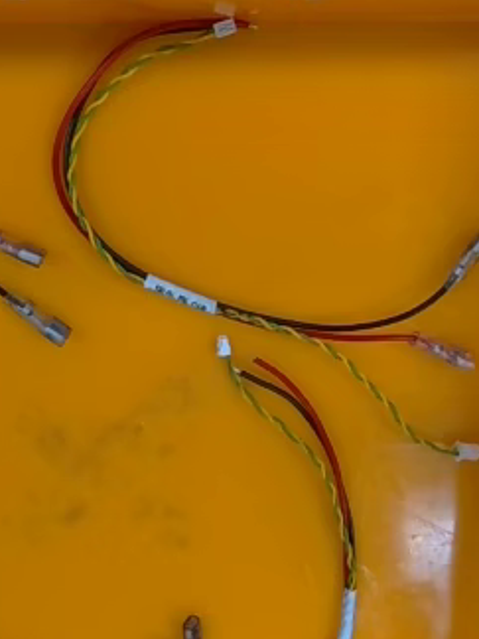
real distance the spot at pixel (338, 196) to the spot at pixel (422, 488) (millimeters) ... 107
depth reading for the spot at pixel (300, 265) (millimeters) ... 241
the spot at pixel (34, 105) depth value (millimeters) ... 212
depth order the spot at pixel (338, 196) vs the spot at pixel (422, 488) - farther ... spot at pixel (422, 488)
